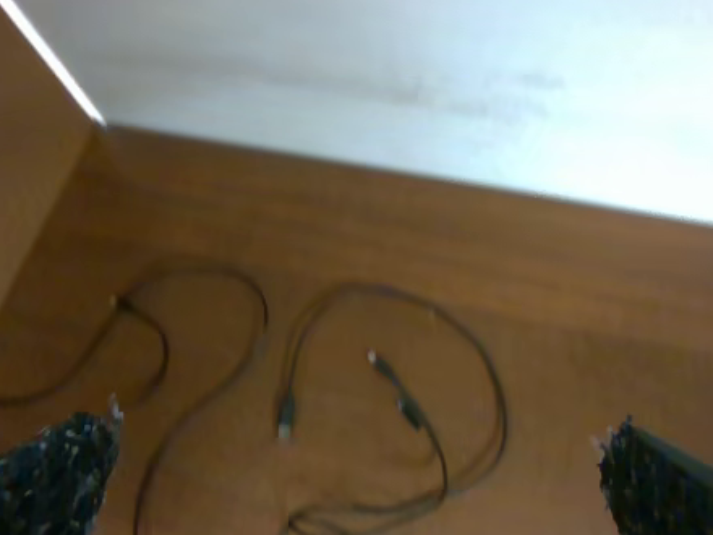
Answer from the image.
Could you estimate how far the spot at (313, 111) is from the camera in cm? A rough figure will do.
57 centimetres

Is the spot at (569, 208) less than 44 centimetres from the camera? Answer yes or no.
No

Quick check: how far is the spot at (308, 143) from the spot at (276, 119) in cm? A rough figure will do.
5 centimetres

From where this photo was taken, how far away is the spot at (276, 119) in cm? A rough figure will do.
60 centimetres

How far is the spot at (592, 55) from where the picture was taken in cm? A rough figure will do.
42 centimetres

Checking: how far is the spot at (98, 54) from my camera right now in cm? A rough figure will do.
57 centimetres

